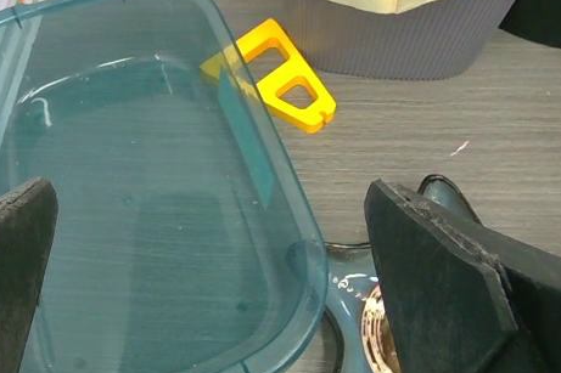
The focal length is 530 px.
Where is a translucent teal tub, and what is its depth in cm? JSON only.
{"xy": [76, 101], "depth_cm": 52.1}
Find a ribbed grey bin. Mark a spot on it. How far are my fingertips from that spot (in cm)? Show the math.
Where the fingertips would meet: pixel (217, 192), depth ≈ 14.9 cm
Ribbed grey bin: pixel (420, 44), depth ≈ 46.7 cm
Ahead = object depth - fingertip depth = 46.7 - 14.9 = 31.8 cm
Right of the fingertips ≈ 17.4 cm
Down from the fingertips ≈ -9.2 cm
Total distance = √(ahead² + right² + down²) = √(31.8² + 17.4² + (-9.2)²) = 37.4 cm
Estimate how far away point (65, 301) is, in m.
0.42
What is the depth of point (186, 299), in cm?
41.4
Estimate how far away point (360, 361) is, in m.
0.36
